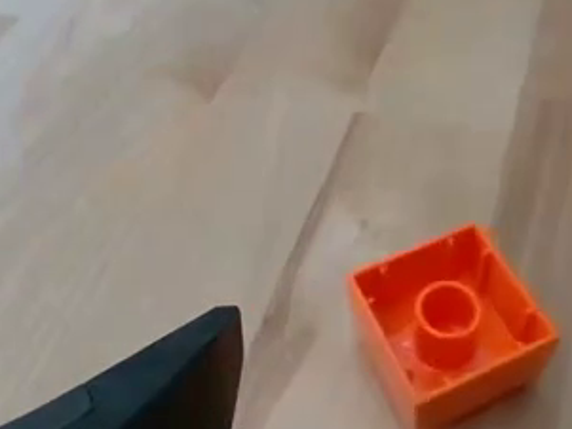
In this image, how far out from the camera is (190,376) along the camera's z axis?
0.284 ft

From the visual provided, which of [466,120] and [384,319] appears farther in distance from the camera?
[466,120]

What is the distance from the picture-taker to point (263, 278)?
0.518 feet

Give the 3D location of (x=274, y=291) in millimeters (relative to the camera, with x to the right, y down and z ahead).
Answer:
(-2, 19, 155)

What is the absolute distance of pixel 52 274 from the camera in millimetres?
169

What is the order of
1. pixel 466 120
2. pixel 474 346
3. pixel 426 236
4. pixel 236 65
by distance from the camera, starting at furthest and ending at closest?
pixel 236 65 > pixel 466 120 > pixel 426 236 > pixel 474 346

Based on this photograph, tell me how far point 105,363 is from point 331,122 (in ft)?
0.307

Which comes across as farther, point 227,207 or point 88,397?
point 227,207

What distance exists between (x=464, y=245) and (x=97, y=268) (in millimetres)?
96

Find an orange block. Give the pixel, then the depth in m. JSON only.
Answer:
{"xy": [453, 327], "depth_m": 0.122}

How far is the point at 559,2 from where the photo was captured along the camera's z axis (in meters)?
0.211

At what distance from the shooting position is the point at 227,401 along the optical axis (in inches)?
4.04

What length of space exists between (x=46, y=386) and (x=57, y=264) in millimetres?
35

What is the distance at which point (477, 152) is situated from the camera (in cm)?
17.3

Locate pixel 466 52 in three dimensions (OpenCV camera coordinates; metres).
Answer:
(0.060, -0.054, 0.201)

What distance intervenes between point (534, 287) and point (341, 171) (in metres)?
0.063

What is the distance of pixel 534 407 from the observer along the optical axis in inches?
4.97

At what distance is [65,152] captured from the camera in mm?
197
